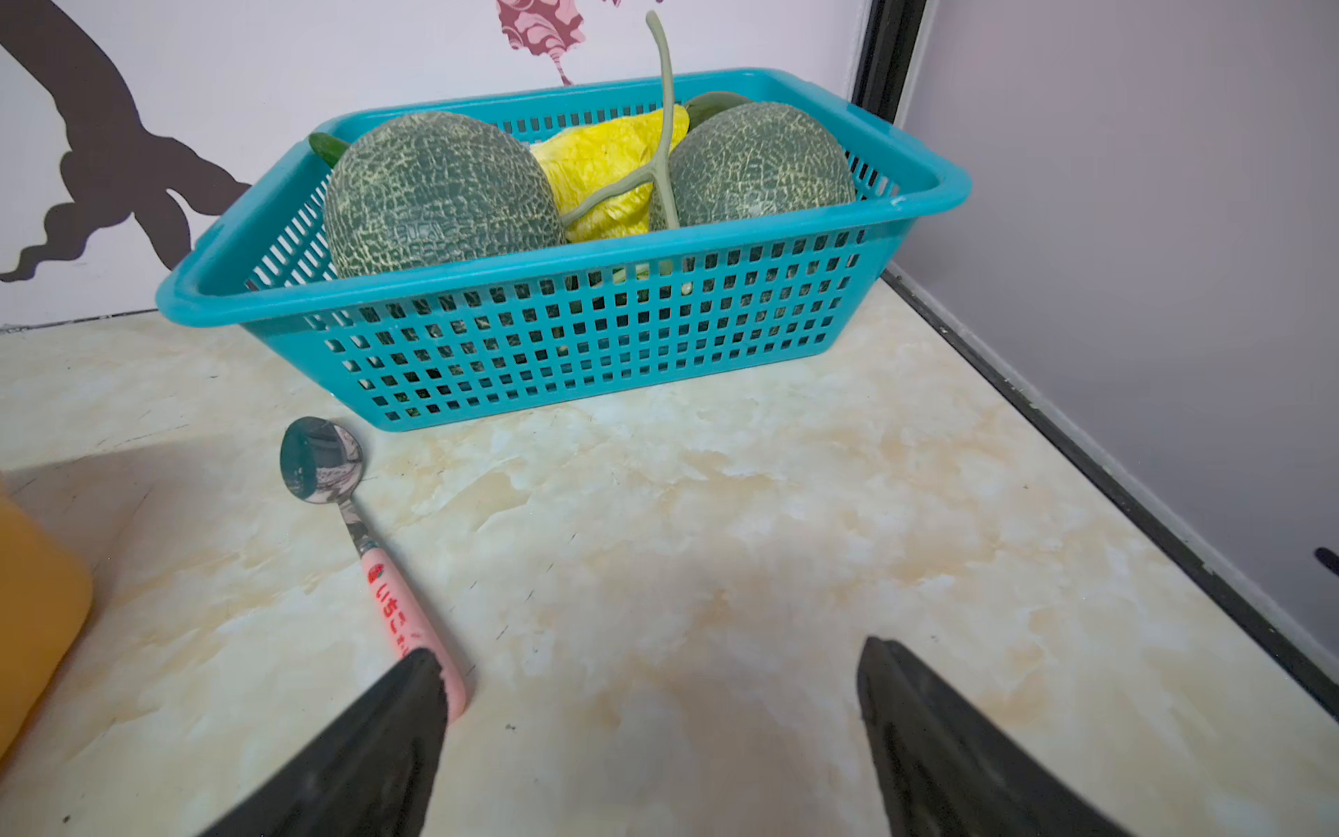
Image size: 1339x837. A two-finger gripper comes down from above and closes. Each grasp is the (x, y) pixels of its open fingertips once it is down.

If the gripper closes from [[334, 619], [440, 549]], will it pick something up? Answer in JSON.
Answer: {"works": true}

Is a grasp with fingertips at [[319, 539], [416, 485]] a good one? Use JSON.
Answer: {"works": false, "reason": "slips"}

